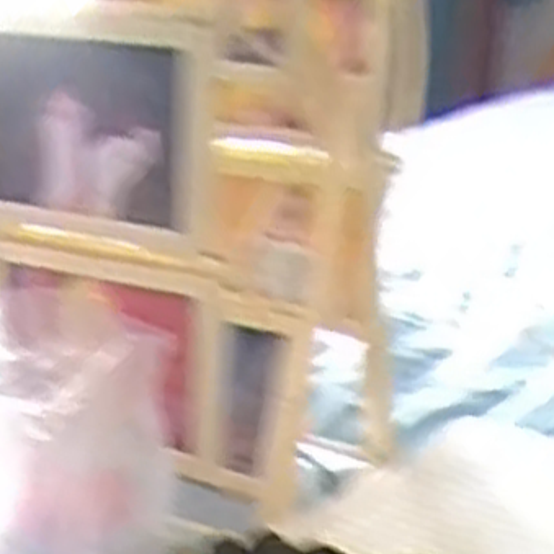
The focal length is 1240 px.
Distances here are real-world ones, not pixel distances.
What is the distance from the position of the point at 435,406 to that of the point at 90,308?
0.799 ft

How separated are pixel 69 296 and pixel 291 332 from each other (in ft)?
0.350

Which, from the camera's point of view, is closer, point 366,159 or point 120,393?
point 120,393

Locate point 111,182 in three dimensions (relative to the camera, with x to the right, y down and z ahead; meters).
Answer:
(-0.069, -0.039, 0.518)

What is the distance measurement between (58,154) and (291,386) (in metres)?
0.152

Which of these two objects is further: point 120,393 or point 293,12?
point 293,12

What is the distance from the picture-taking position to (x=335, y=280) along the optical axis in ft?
1.980

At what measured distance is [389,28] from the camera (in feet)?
2.123

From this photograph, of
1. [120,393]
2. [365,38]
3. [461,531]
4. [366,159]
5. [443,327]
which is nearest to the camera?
[120,393]

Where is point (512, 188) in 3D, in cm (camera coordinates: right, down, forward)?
(21.5, -8.0, 114.2)

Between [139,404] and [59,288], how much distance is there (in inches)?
3.69

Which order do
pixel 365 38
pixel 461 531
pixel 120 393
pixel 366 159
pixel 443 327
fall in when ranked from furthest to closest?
pixel 443 327 > pixel 365 38 > pixel 366 159 > pixel 461 531 > pixel 120 393

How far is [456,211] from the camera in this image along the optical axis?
3.641ft

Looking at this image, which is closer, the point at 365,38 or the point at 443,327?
the point at 365,38

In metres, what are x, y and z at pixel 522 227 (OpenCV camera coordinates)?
(0.205, -0.040, 1.043)

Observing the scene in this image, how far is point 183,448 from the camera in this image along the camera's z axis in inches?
21.56

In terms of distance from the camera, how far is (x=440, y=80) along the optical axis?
2729 millimetres

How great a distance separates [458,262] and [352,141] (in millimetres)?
432

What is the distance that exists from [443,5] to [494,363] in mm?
1867

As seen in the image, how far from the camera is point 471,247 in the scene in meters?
1.017

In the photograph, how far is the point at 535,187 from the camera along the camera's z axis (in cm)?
112.5

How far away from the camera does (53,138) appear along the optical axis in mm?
529

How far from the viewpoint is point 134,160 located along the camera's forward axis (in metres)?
0.512
